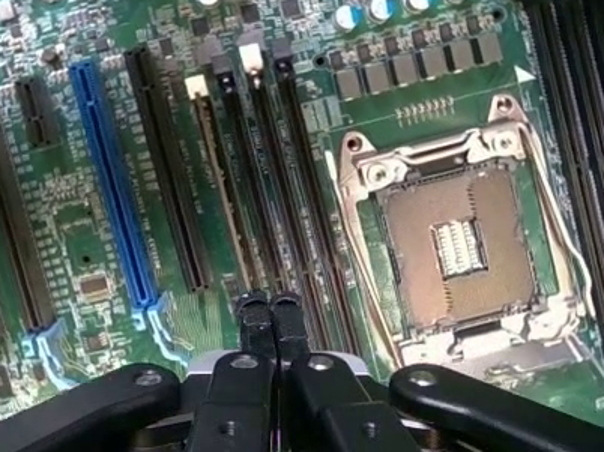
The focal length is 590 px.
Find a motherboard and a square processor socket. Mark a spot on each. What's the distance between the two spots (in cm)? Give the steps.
Motherboard: at (382, 98), depth ≈ 21.5 cm
Square processor socket: at (456, 239), depth ≈ 21.7 cm
Gap in the image plane ≈ 5.9 cm
Depth gap = 21.7 - 21.5 = 0.2 cm
Total distance = √(gap in the image plane² + depth gap²) = √(5.9² + 0.2²) = 5.9 cm
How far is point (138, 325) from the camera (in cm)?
20.7
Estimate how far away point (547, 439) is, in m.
0.084
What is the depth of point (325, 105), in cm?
21.6
